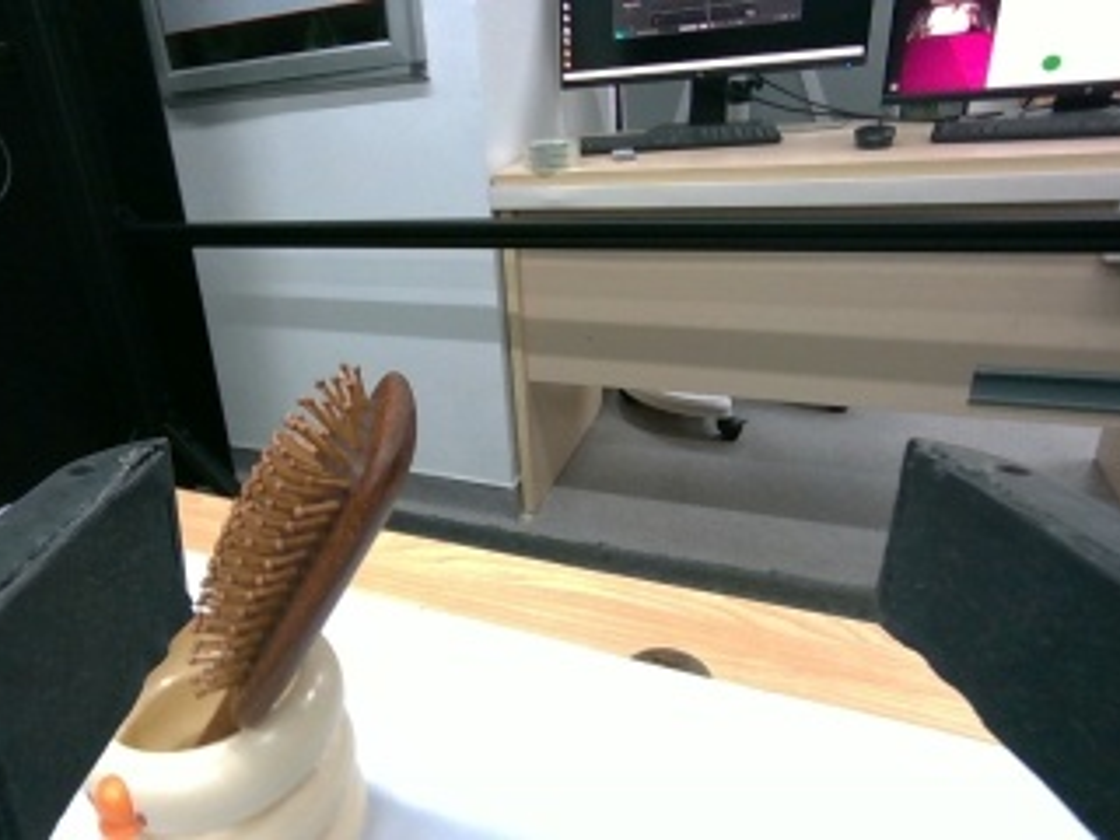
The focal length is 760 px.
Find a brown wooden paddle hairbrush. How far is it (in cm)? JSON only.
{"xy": [320, 491], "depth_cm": 22.5}
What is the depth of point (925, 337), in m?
1.209
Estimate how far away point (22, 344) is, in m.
1.484
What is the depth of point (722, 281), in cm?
130.9
